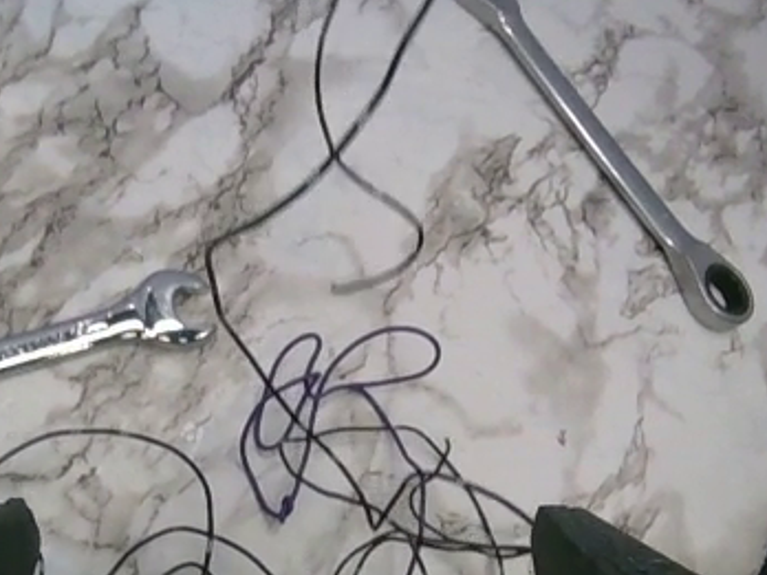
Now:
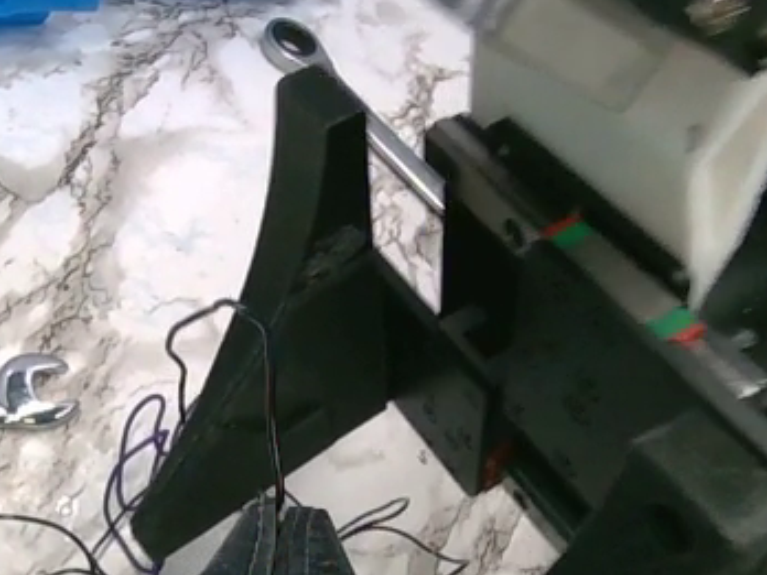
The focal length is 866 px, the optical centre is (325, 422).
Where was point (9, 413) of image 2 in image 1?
[146, 327]
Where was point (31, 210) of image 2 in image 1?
[192, 122]
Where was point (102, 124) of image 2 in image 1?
[273, 41]
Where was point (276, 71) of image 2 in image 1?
[458, 7]
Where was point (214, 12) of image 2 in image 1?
out of view
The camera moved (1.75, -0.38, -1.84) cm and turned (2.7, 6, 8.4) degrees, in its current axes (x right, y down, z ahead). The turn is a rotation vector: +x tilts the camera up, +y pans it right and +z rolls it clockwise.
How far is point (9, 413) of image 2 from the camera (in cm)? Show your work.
Match in image 1: (146, 327)
Lens distortion: small
Corrected for the turn = (146, 327) rotated by (-2.7, -6, -8.4) degrees = (41, 400)
Disparity in x = 41 − 9 = 32 px
Pixels from centre = 41 − 325 = -284 px
Depth = (focal length × move right − pixels from centre × move ahead) ÷ disparity = (866 × 1.75 − (-284) × (-1.84)) ÷ 32 = (1515.5 − 522.56) ÷ 32 = 992.94 ÷ 32 = 31.0 cm
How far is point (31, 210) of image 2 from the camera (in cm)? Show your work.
Match in image 1: (192, 122)
Lens distortion: small
Corrected for the turn = (192, 122) rotated by (-2.7, -6, -8.4) degrees = (60, 190)
Disparity in x = 60 − 31 = 29 px
Pixels from centre = 60 − 325 = -265 px
Depth = (focal length × move right − pixels from centre × move ahead) ÷ disparity = (866 × 1.75 − (-265) × (-1.84)) ÷ 29 = (1515.5 − 487.6) ÷ 29 = 1027.9 ÷ 29 = 35.4 cm
